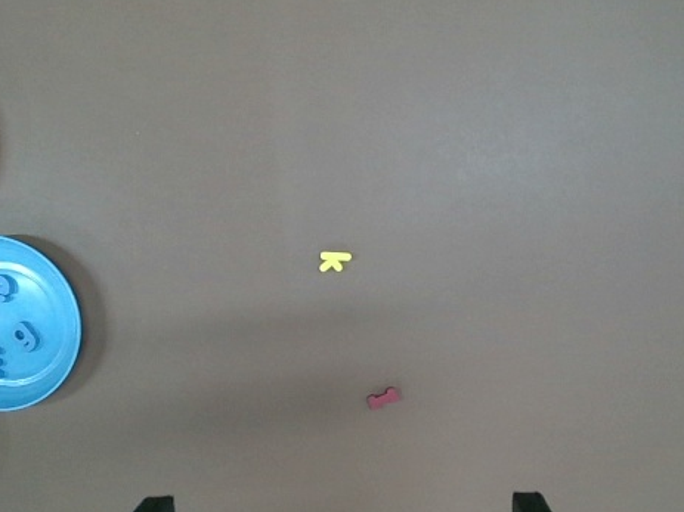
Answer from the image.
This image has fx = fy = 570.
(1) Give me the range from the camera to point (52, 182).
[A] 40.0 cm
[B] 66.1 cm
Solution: B
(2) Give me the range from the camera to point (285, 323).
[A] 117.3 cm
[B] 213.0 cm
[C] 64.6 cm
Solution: C
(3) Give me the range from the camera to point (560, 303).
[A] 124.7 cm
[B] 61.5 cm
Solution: B
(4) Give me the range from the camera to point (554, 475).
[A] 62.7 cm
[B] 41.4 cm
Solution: A
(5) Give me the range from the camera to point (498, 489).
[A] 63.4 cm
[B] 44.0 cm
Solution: A
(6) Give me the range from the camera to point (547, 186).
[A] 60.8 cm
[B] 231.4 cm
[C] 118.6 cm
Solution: A
